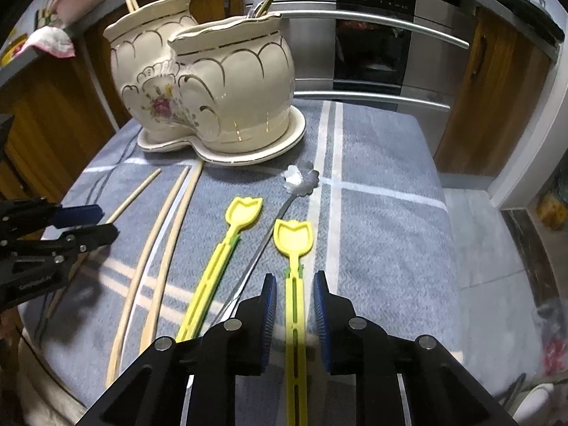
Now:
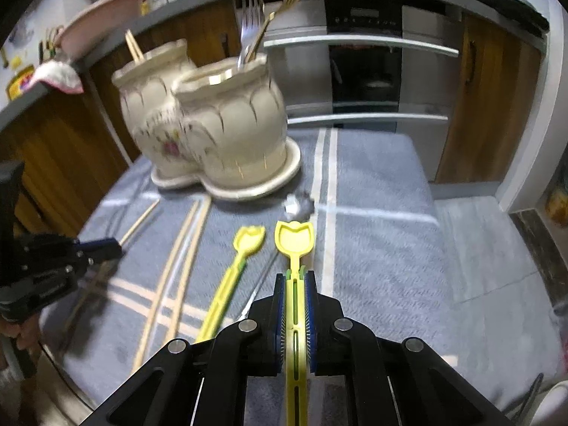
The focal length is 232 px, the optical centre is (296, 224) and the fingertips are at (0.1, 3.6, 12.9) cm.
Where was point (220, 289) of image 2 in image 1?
[209, 268]
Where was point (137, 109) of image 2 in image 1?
[128, 62]
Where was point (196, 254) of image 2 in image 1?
[182, 226]
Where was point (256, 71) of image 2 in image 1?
[268, 22]
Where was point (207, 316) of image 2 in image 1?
[193, 298]
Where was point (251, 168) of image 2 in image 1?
[251, 131]
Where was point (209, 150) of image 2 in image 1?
[205, 108]
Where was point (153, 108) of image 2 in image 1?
[146, 62]
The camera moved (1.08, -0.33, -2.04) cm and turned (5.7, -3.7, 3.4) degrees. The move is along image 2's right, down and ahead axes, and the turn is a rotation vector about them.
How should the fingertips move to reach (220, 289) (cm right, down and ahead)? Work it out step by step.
Same point in image 1: (209, 268)
Lens distortion: small
Corrected for the turn = (209, 268) rotated by (-5.7, 3.7, -3.4) degrees = (227, 296)
Shift in x = 227 - 220 = 7 px, too small to triangulate
Estimated depth ~ 15.0 cm
Right of the camera ~ -5.3 cm
Down from the camera ~ 4.5 cm
Offset = (right, down, depth) - fingertips = (-5.3, 4.5, 15.0) - (0.1, 3.6, 12.9) = (-5.4, 0.9, 2.1) cm
Between the fingers? no
